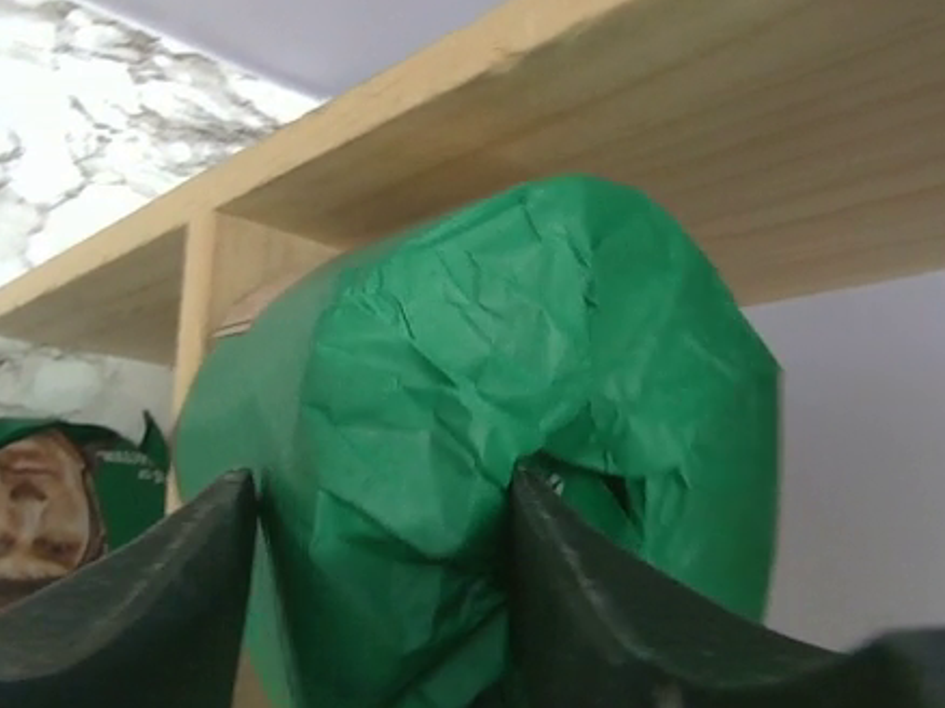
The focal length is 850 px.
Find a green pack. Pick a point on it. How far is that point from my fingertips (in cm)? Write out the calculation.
Where the fingertips would meet: at (376, 487), depth ≈ 14.9 cm
Green pack: at (546, 327), depth ≈ 14.0 cm
Forward = object depth - fingertip depth = 14.0 - 14.9 = -0.9 cm
Right of the fingertips ≈ 2.8 cm
Down from the fingertips ≈ -2.8 cm
Distance = √(forward² + right² + down²) = √((-0.9)² + 2.8² + (-2.8)²) = 4.1 cm
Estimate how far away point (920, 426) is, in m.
0.38
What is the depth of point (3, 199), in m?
0.41
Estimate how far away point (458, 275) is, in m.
0.14
